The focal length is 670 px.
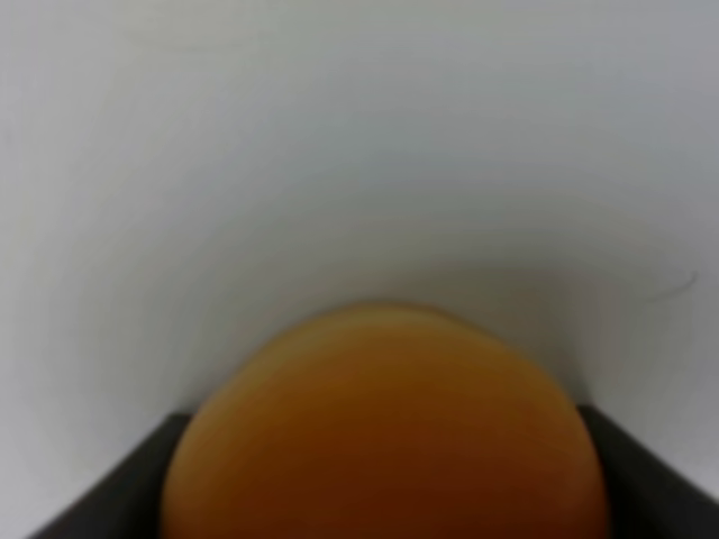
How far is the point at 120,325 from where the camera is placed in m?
0.118

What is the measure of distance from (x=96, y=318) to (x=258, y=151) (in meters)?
0.041

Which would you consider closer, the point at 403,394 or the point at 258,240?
the point at 403,394

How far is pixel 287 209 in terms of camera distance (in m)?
0.111

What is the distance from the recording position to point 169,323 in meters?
0.118

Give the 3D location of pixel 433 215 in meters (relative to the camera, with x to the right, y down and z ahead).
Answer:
(0.012, -0.010, 0.112)

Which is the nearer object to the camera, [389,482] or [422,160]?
[389,482]

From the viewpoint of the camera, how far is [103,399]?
0.123 metres

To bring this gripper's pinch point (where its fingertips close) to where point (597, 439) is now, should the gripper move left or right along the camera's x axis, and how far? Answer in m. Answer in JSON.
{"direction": "right", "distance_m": 0.035}

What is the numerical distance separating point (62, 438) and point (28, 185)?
47mm

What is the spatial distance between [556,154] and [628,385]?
4.5 centimetres

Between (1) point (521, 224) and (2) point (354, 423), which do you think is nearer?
(2) point (354, 423)

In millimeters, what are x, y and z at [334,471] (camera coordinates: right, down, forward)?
(-3, 25, 86)

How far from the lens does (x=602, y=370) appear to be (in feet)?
0.400

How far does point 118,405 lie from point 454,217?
0.226 feet

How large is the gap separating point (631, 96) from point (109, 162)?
8.2 cm

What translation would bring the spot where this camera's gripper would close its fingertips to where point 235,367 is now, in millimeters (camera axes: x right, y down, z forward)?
(-26, -14, 1)

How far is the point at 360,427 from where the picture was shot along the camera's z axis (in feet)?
0.289

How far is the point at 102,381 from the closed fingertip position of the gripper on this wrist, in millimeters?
51

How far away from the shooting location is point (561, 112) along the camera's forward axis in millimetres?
106

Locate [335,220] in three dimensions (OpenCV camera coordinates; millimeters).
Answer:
(-4, -9, 112)

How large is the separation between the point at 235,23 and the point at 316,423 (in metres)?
0.059

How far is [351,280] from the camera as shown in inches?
4.54

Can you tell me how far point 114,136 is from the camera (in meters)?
0.107
